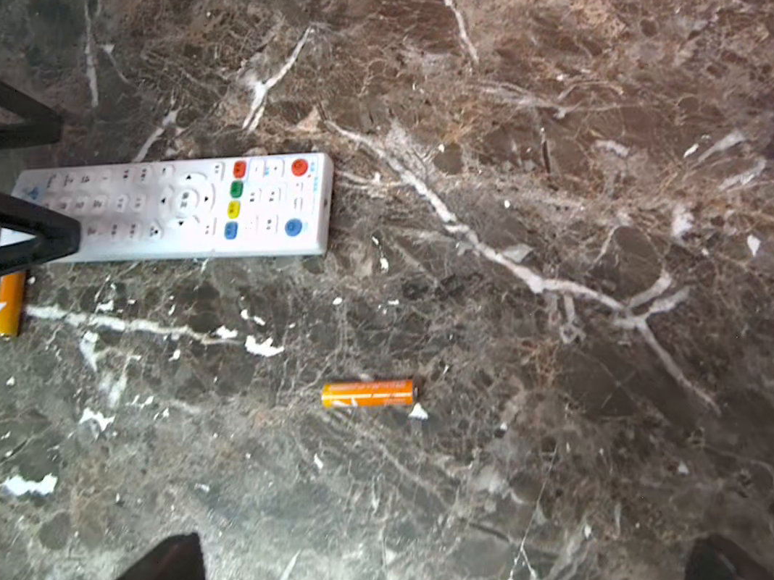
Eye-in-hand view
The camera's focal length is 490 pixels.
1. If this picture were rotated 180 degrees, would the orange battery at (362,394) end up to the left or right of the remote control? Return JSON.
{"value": "left"}
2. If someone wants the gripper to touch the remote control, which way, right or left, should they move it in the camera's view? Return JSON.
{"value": "left"}
